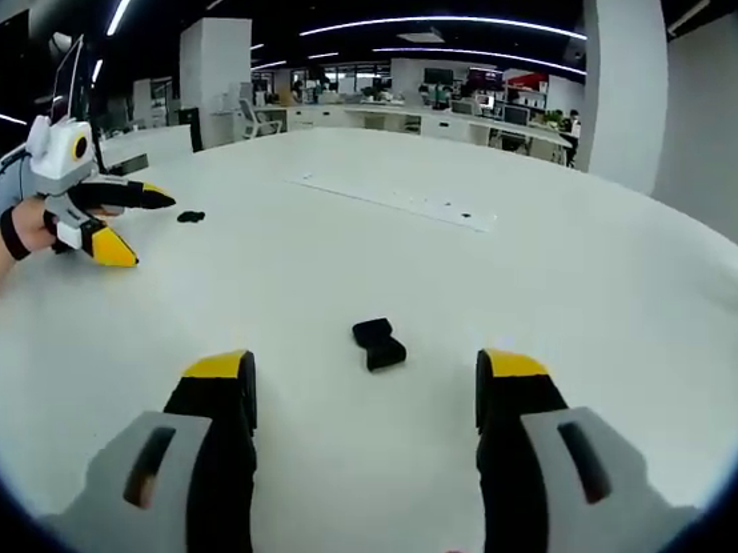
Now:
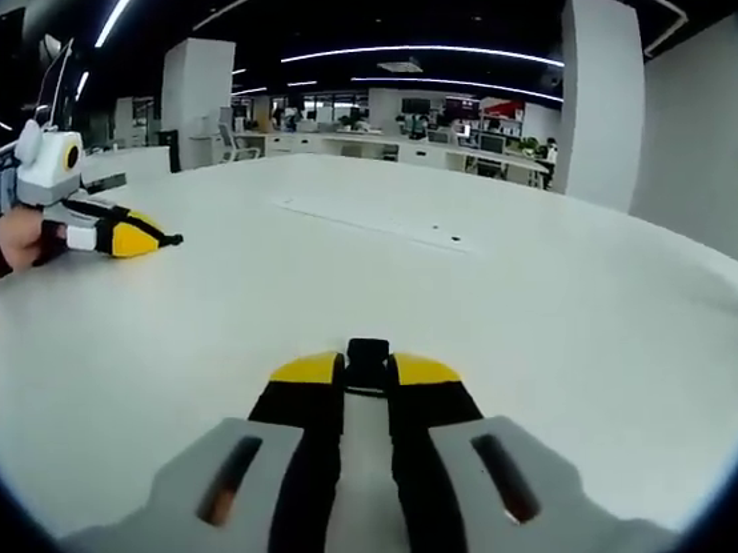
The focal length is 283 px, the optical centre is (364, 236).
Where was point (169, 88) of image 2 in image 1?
[187, 67]
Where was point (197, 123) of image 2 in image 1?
[218, 99]
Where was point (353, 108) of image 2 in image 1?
[375, 79]
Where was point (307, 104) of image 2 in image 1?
[328, 76]
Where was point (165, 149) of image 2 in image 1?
[186, 128]
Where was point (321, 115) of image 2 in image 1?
[343, 86]
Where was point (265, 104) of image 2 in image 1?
[286, 77]
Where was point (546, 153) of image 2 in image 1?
[570, 126]
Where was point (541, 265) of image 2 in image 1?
[553, 247]
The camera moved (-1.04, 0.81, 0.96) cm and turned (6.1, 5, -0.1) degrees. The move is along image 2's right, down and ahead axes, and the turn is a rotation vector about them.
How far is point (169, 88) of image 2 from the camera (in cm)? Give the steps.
Same point in image 1: (187, 67)
Lens distortion: too large to triangulate
Depth ≈ 326.9 cm
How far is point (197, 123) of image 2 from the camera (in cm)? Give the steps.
Same point in image 1: (218, 99)
Lens distortion: too large to triangulate
Depth ≈ 350.2 cm
